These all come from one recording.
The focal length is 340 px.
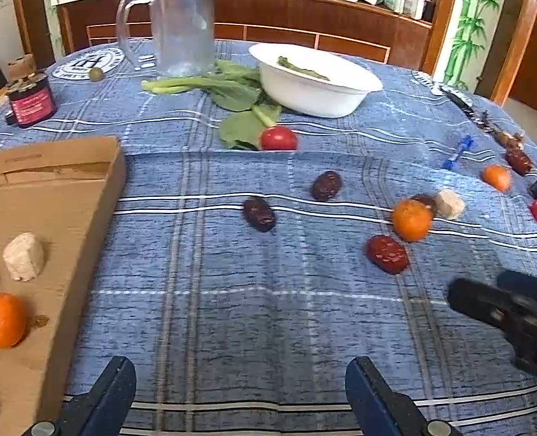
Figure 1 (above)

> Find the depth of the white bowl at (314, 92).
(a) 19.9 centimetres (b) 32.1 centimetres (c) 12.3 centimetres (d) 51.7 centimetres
(b) 32.1 centimetres
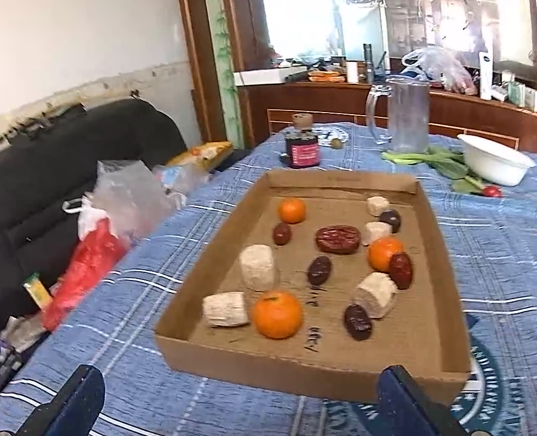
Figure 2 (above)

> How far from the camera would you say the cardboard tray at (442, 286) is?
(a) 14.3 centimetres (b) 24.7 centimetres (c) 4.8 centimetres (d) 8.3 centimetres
(b) 24.7 centimetres
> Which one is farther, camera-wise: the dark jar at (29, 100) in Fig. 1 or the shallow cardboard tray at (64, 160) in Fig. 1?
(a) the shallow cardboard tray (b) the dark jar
(b) the dark jar
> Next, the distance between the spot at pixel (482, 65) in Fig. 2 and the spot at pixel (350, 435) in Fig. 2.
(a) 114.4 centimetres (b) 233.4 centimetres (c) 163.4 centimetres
(a) 114.4 centimetres
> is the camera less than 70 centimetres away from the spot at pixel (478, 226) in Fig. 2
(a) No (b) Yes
(b) Yes
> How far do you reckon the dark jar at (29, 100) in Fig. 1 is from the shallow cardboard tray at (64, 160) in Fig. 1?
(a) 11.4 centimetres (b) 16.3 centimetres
(b) 16.3 centimetres
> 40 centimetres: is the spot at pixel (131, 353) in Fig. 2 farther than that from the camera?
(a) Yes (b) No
(b) No
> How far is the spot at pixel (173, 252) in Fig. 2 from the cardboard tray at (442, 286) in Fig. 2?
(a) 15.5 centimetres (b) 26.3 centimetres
(b) 26.3 centimetres
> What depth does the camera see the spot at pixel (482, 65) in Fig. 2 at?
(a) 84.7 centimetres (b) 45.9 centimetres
(a) 84.7 centimetres
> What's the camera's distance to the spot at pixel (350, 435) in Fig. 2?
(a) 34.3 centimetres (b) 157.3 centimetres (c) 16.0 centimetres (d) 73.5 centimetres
(c) 16.0 centimetres
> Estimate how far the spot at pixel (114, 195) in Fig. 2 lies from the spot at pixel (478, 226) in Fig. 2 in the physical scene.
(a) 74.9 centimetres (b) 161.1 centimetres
(a) 74.9 centimetres
